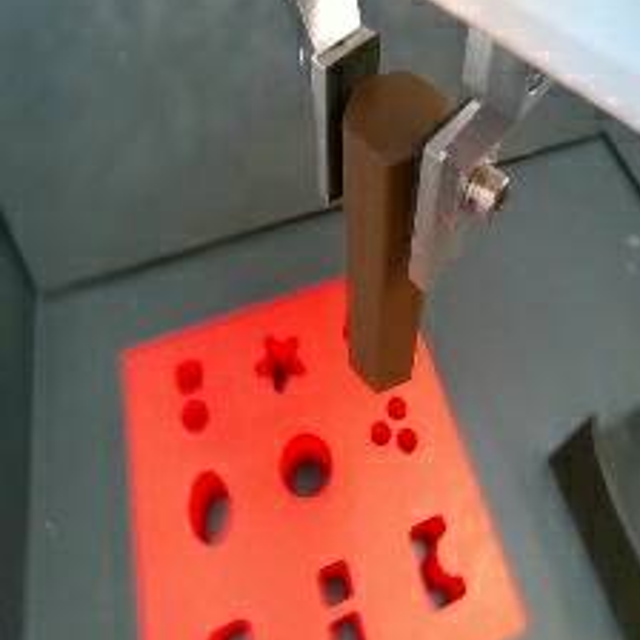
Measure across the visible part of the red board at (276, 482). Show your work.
Physical size ≈ 23.8 cm
Endpoints: (131, 492), (470, 470)
Size in pixels = √((470 - 131)² + (492 - 470)²) = 340 px
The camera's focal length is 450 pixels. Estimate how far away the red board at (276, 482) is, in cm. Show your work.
Distance = focal length · physical size / size in pixels = 450 · 23.8 / 340 = 31.5 cm
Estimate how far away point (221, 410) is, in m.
0.332
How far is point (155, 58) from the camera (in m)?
0.399
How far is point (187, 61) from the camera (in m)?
0.406
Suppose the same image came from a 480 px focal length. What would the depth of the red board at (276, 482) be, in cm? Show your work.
Distance = focal length · physical size / size in pixels = 480 · 23.8 / 340 = 33.6 cm
